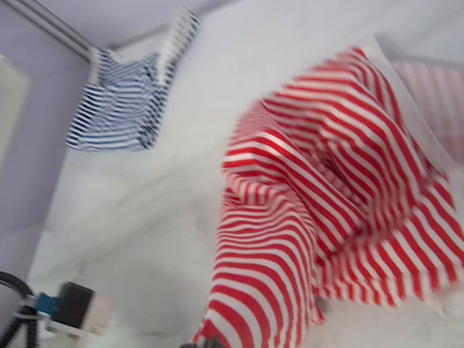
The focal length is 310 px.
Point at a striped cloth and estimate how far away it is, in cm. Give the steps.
Position in the image: (387, 188)
Edge pixels: (368, 43), (446, 311)
Span in pixels = sqrt((446 - 368)**2 + (311 - 43)**2) = 279 px
True span ~ 22.0 cm
Depth = focal length * true span / span in pixels = 310 * 22.0 / 279 = 24.4 cm
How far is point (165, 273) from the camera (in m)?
0.390
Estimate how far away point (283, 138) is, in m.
0.276
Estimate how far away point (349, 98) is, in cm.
27.3
